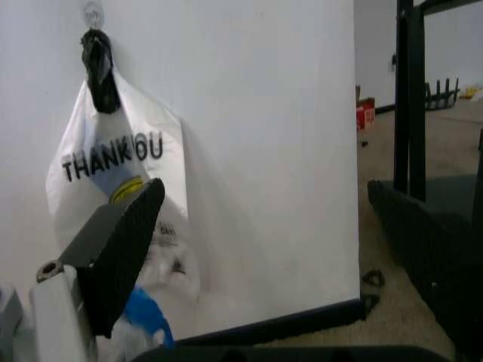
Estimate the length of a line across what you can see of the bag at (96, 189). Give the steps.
Actual size ≈ 28.1 cm
Edge pixels: (47, 195), (184, 179)
Size in pixels = √((184 - 47)² + (195 - 179)²) = 138 px
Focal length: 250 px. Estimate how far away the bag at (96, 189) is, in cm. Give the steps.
Depth = focal length × actual size / size in pixels = 250 × 28.1 / 138 = 50.9 cm
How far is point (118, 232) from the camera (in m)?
0.08
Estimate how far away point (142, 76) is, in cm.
49.4
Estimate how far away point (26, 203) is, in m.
0.54
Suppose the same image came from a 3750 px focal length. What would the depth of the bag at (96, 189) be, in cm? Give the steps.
Depth = focal length × actual size / size in pixels = 3750 × 28.1 / 138 = 763.6 cm
